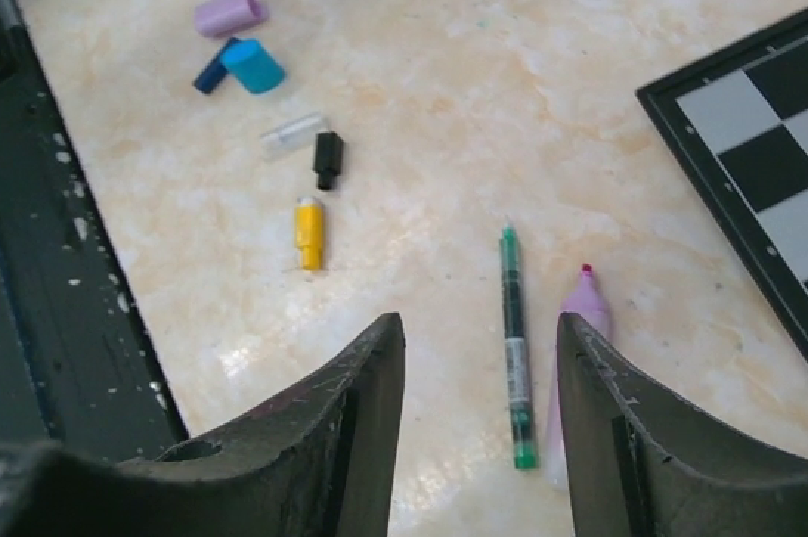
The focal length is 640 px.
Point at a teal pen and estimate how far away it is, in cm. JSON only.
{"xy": [513, 297], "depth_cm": 31.0}
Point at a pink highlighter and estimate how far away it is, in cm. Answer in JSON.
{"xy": [587, 297], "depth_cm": 29.9}
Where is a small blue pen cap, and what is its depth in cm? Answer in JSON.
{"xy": [247, 61], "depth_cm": 37.8}
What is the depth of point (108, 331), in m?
0.358
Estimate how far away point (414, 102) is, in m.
0.375
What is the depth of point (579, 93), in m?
0.354
